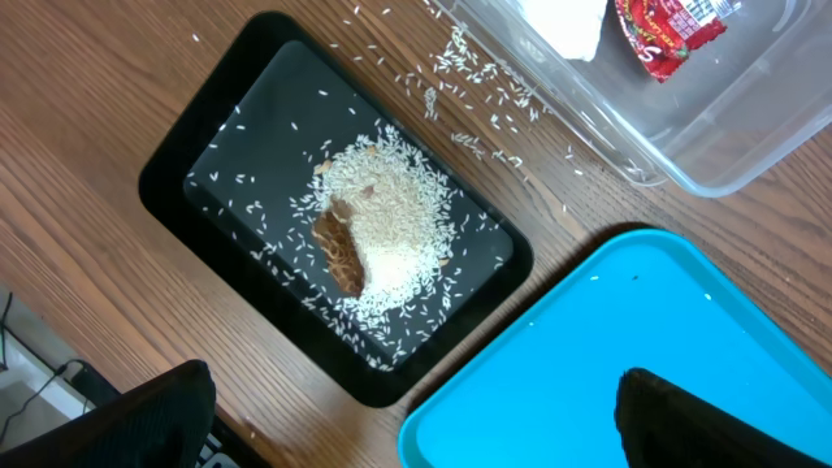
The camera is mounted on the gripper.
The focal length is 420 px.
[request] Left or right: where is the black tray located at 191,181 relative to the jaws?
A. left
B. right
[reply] A
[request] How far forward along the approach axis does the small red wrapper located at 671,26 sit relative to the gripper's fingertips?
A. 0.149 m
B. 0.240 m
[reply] B
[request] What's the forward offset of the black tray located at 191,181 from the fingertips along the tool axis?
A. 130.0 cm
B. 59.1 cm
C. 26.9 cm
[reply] C
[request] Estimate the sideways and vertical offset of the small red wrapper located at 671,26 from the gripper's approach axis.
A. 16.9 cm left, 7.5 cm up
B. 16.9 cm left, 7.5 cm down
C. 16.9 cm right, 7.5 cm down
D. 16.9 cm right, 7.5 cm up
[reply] D
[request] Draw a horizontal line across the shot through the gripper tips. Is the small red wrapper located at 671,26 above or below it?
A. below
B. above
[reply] B
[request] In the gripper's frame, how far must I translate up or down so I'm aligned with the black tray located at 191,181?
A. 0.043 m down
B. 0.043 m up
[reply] A
